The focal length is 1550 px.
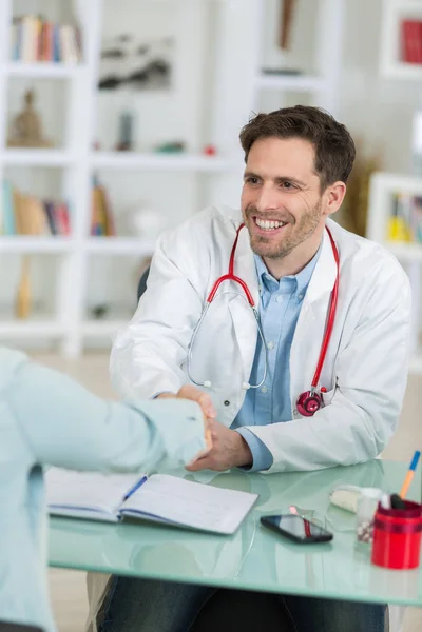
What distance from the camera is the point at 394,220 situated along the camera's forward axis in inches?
340

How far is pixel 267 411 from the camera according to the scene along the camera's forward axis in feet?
11.4

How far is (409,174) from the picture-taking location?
886cm

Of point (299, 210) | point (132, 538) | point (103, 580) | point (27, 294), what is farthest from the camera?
point (27, 294)

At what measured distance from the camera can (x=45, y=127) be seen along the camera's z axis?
9.17 meters

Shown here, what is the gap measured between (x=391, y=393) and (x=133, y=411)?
134cm

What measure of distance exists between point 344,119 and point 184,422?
7561 mm

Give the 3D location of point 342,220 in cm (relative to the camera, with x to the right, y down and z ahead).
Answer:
(81, -59, 957)

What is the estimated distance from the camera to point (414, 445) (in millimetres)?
6572

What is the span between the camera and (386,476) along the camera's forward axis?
3057mm

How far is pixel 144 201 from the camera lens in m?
9.47

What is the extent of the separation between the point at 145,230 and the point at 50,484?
21.2 feet

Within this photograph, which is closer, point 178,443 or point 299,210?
point 178,443

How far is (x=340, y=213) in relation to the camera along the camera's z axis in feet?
31.5

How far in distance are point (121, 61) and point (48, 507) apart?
7.02m

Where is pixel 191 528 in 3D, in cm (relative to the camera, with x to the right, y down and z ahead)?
(-3, 34, 246)

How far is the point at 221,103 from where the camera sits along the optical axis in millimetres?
9142

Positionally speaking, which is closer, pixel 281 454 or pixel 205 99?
pixel 281 454

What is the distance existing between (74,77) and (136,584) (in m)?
5.98

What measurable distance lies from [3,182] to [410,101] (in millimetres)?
2389

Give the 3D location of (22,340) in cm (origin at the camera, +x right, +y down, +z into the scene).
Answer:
(-112, 15, 921)

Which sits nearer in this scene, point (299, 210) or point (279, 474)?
point (279, 474)

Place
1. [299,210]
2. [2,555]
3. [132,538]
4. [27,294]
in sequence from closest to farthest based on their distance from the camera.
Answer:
[2,555] → [132,538] → [299,210] → [27,294]
